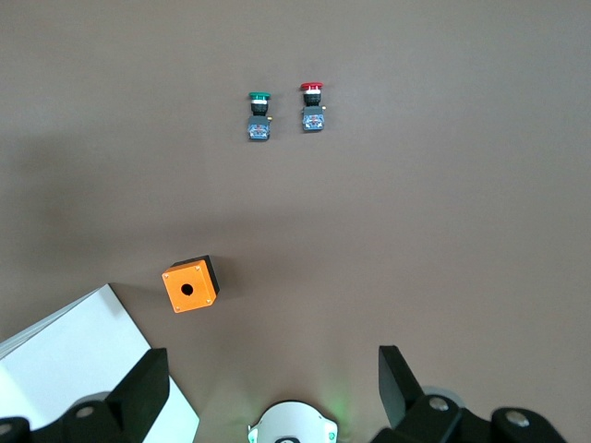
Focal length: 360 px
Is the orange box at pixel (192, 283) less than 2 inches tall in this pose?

No

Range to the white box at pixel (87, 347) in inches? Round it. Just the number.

23

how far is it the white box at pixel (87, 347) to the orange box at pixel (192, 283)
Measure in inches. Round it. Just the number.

7

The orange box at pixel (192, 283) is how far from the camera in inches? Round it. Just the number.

25

